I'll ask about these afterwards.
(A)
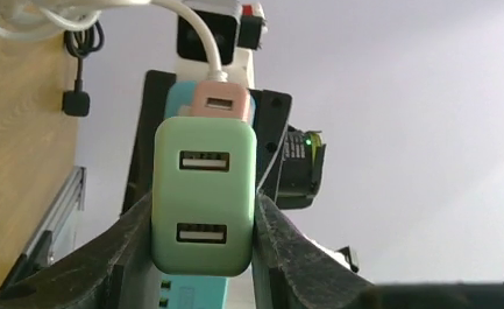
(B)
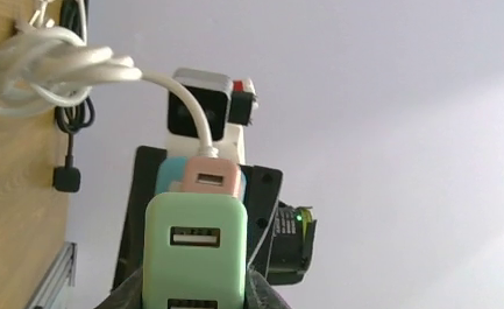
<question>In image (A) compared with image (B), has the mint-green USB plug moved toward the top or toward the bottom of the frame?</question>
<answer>Toward the top.</answer>
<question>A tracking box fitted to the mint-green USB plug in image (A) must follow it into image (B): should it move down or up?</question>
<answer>Down.</answer>
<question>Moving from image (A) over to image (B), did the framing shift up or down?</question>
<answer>Up.</answer>
